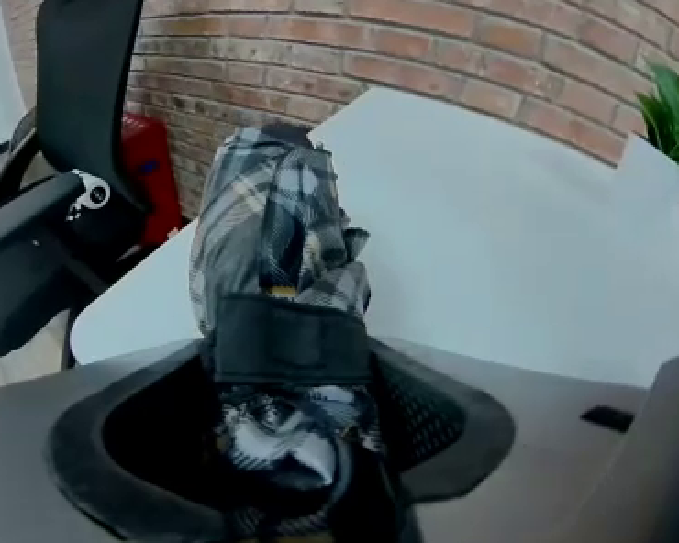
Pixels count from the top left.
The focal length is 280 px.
Q: Can you see whether the flat white table at pixel (x=523, y=274) or the black office chair at pixel (x=66, y=180) is farther from the camera?
A: the black office chair
Q: In this photo, does pixel (x=61, y=182) lie less than 13 centimeters from the point the shot was taken from? Answer yes or no.
A: no
Q: How far is pixel (x=384, y=246) from me, looking through this camera in centimeters? Round it.
A: about 23 centimeters
Q: For this image, determine the depth of pixel (x=404, y=228). Give it in centimeters. Round it.
A: about 24 centimeters
Q: What is the true 3D distance from the black office chair at pixel (x=66, y=180) to the flat white table at pixel (x=523, y=274) in centimeters? Round it.
A: about 63 centimeters
Q: Can you see whether pixel (x=501, y=325) or pixel (x=35, y=323) is farther from the camera?
A: pixel (x=35, y=323)
Q: Estimate depth: pixel (x=340, y=63). Give it in centimeters. Round it.
A: about 48 centimeters
Q: From the camera, how far is pixel (x=94, y=17) in centimeters? Round it.
A: about 29 centimeters
